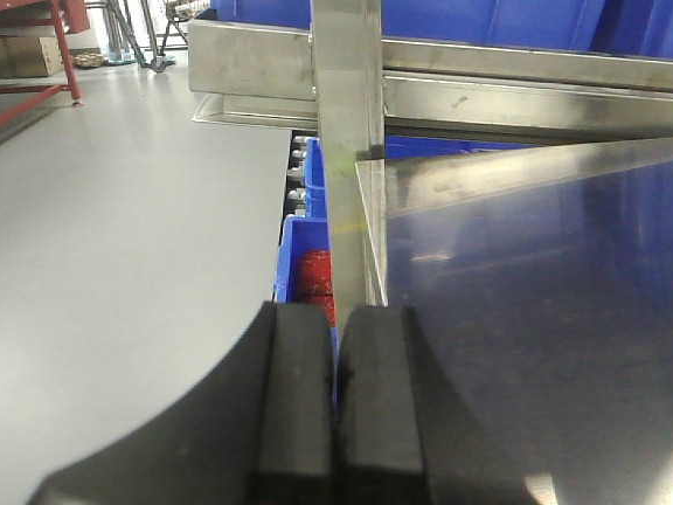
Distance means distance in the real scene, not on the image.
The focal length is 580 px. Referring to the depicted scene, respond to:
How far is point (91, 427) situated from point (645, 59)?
1213 millimetres

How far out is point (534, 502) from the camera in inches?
2.67

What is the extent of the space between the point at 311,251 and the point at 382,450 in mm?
964

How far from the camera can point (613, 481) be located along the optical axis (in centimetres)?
25.3

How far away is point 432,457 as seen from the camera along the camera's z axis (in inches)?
2.93

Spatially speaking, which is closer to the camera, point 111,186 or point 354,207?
point 354,207

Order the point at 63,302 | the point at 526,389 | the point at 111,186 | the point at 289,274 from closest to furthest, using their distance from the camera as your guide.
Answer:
1. the point at 526,389
2. the point at 289,274
3. the point at 63,302
4. the point at 111,186

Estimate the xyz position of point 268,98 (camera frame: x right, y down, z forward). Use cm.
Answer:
(-7.0, -15.8, 58.3)

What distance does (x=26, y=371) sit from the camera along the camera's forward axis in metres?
1.425

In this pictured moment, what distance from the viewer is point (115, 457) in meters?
0.069

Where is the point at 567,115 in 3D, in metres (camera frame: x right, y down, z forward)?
(0.230, -0.138, 0.580)

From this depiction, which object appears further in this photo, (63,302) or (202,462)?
(63,302)

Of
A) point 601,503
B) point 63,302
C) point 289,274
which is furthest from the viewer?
point 63,302

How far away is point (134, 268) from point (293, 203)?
2.019ft

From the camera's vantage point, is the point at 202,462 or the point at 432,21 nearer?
the point at 202,462

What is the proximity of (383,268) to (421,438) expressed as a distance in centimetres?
31.3

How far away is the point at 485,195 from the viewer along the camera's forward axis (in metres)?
0.479

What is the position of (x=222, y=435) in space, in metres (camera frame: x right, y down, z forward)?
(-0.015, 0.023, 0.076)

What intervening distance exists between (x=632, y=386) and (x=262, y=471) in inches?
11.03

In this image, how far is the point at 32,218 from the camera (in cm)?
216.7

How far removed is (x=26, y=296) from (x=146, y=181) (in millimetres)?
839

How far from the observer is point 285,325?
10.6cm

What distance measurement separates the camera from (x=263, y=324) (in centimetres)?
10.6
